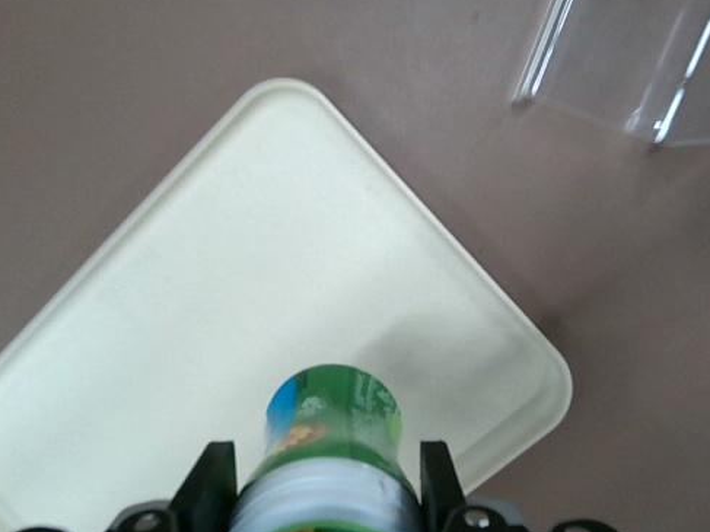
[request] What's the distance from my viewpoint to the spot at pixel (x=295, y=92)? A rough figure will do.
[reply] 33 cm, roughly.
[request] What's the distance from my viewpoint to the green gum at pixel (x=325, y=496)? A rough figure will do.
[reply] 13 cm, roughly.
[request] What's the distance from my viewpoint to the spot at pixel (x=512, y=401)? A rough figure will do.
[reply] 34 cm, roughly.
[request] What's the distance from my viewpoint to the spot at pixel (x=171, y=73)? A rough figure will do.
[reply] 34 cm, roughly.
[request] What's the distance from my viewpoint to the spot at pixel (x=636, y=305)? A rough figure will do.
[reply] 33 cm, roughly.
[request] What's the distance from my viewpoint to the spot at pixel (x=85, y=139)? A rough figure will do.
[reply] 36 cm, roughly.
